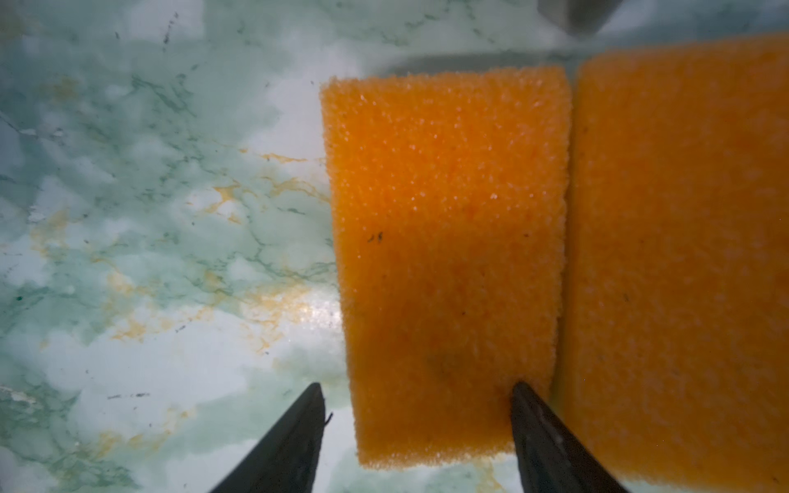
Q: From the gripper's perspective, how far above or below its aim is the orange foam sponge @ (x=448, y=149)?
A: Up: 7.4 cm.
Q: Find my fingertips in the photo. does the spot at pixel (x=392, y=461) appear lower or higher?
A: Lower.
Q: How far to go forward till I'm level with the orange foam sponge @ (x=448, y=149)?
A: 1.6 cm.
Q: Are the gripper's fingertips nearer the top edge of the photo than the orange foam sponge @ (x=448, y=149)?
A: No.
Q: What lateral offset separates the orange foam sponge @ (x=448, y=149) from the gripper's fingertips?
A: Right: 1.0 cm.
